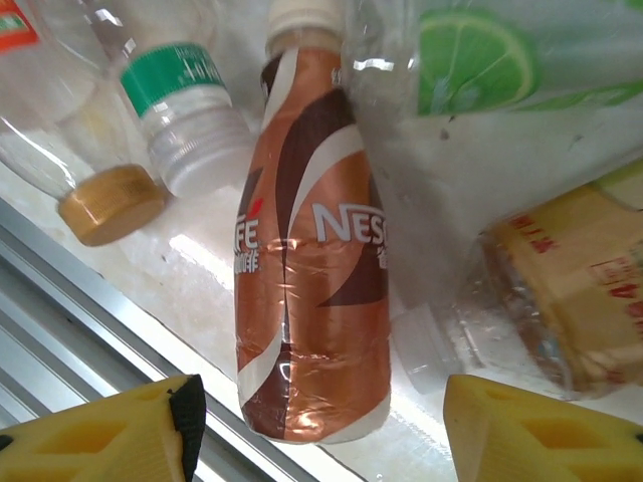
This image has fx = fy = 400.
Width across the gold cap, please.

3.8 centimetres

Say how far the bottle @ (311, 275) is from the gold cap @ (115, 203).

9.3 centimetres

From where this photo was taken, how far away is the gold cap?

16.0 centimetres

